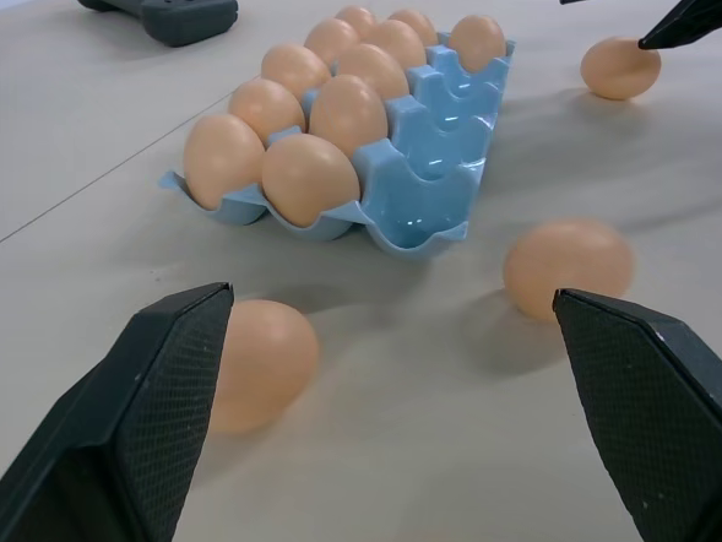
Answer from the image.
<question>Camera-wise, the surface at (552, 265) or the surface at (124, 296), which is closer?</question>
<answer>the surface at (552, 265)</answer>
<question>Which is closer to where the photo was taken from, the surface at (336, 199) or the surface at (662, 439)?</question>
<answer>the surface at (662, 439)</answer>
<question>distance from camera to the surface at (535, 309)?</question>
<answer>0.182 meters</answer>
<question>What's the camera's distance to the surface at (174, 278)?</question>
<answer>0.216 meters</answer>
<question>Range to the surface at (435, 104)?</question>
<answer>0.283 meters</answer>
